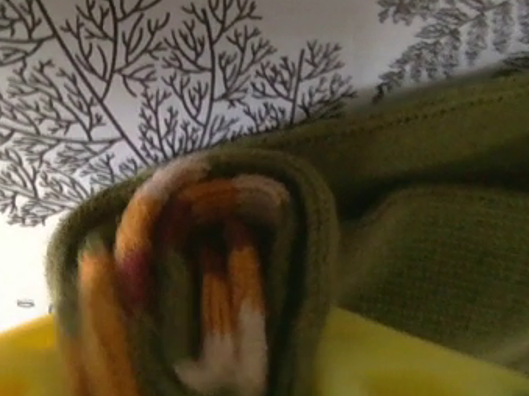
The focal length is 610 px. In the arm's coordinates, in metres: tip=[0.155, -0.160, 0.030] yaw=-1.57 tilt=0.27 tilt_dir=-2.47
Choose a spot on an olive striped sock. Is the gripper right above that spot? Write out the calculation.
Olive striped sock: pixel (202, 315)
Spot straight below the gripper: (174, 238)
Error right in the picture: about -0.001 m
Error up in the picture: about 0.019 m (as if seen from straight overhead; perspective puts the point's pixel below the landing spot)
Picture right, in the arm's axes = (cos(yaw), sin(yaw)) = (cos(-1.57), sin(-1.57)) = (0.001, -1.000)
Picture up, in the arm's axes = (-sin(yaw), cos(yaw)) = (1.000, 0.001)
Move = error right * picture right + error up * picture up = -0.001 * (0.001, -1.000) + 0.019 * (1.000, 0.001) = (0.019, 0.001) m
New position = tip + move = (0.155, -0.160) + (0.019, 0.001) = (0.174, -0.159) m
Length of the move = sqrt(0.019^2 + 0.001^2) = 0.019 m
Lined up (within 0.02 m)? 0.019 < 0.02, so yes
